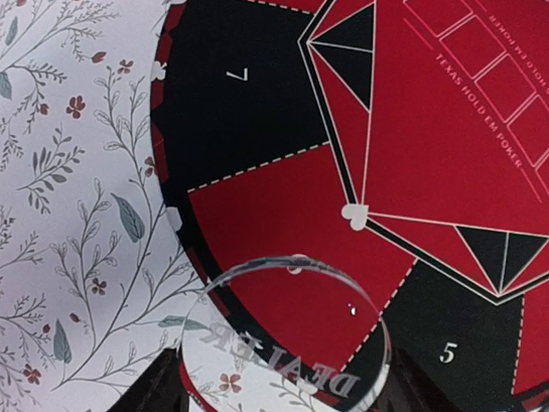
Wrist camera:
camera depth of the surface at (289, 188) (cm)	19.6
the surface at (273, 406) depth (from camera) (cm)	8.3
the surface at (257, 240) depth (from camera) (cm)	19.6
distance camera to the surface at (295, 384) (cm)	8.5
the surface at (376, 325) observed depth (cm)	8.6
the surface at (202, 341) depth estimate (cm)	8.7
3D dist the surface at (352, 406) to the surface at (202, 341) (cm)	4.4
